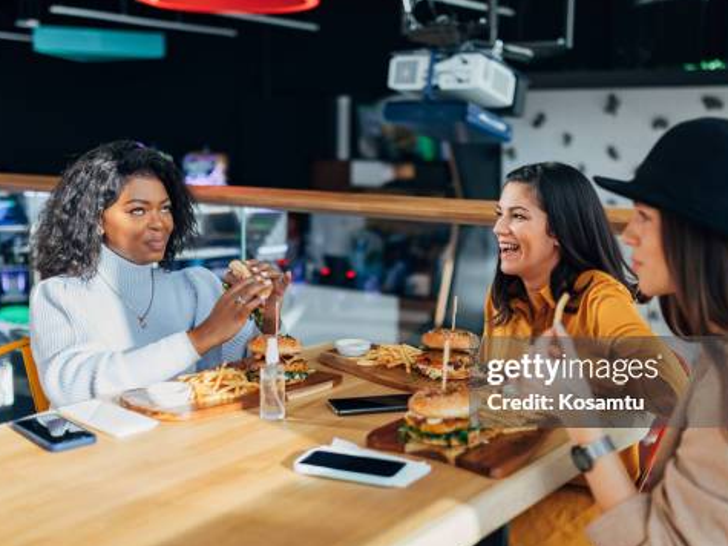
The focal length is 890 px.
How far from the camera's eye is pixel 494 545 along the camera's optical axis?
77.1 inches

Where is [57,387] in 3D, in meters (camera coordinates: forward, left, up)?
(2.25, 0.77, -0.29)

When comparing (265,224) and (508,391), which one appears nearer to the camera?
(508,391)

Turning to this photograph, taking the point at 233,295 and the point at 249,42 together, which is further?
the point at 249,42

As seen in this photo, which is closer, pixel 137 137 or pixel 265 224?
pixel 265 224

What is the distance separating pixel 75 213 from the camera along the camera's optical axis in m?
2.46

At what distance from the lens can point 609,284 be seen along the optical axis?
84.8 inches

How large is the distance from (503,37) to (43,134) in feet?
31.5

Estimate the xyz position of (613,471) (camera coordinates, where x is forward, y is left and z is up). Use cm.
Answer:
(148, -42, -33)

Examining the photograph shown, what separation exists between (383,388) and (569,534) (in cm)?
58

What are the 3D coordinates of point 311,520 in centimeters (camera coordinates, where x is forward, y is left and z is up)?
(146, 9, -41)

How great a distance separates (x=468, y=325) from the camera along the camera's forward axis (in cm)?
688

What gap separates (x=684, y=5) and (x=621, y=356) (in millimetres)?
5586

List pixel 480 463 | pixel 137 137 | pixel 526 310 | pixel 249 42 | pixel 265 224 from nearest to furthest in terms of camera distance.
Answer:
pixel 480 463, pixel 526 310, pixel 265 224, pixel 249 42, pixel 137 137

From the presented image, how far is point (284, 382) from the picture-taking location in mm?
2039

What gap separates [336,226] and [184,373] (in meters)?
6.24

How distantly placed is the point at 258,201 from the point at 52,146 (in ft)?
42.5

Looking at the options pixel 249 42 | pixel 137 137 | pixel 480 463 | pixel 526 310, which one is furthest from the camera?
pixel 137 137

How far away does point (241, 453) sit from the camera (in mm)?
1772

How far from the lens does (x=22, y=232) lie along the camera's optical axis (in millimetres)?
4267

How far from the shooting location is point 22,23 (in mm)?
9933

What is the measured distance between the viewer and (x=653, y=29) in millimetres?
7013

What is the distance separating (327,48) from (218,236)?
25.3ft
